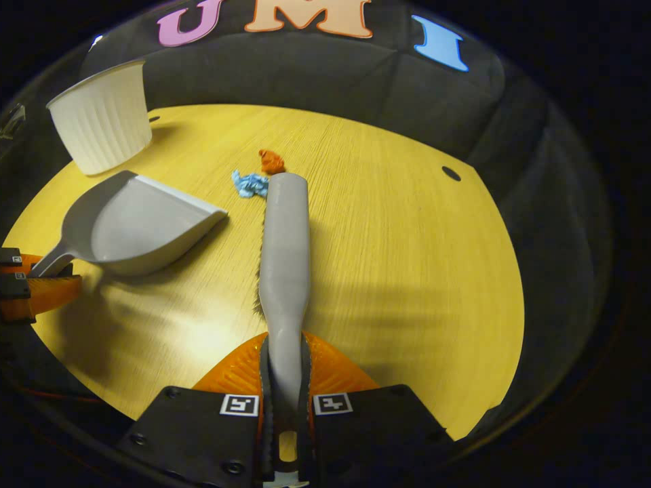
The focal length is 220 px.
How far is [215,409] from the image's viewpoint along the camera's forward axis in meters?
0.048

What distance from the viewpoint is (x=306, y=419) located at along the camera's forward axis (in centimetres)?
5.5

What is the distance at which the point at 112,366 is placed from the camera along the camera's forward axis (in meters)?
0.095

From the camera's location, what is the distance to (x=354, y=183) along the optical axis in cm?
30.2

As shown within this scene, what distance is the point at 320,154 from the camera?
0.333 metres

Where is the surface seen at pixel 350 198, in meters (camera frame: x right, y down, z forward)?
(0.034, -0.066, 0.278)

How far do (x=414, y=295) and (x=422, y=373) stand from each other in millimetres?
90

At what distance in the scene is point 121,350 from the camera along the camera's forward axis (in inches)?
4.27

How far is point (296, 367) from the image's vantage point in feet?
0.315

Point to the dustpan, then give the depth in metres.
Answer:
[142, 227], 0.187 metres

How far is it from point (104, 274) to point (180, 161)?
0.220 meters

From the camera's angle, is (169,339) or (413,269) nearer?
(169,339)

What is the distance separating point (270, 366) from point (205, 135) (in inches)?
16.71

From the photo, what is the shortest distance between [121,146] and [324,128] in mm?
387

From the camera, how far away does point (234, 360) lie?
9.0 centimetres

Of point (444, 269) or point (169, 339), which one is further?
point (444, 269)

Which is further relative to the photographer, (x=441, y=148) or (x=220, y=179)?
(x=441, y=148)

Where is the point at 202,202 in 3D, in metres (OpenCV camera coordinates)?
(-0.136, -0.057, 0.223)
